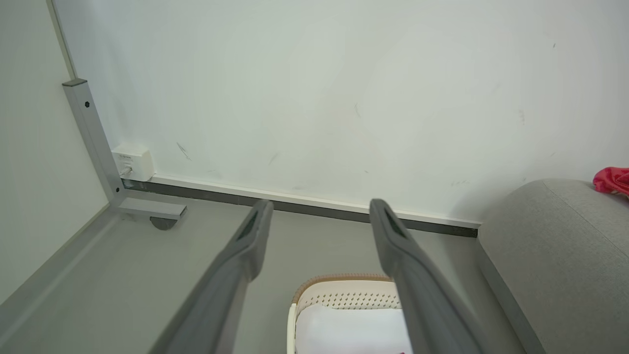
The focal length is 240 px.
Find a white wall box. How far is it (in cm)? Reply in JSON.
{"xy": [131, 162], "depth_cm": 67.6}
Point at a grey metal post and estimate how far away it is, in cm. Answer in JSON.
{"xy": [91, 133], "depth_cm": 50.2}
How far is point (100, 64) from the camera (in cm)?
56.9
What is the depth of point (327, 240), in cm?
73.8
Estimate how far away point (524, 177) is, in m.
0.710
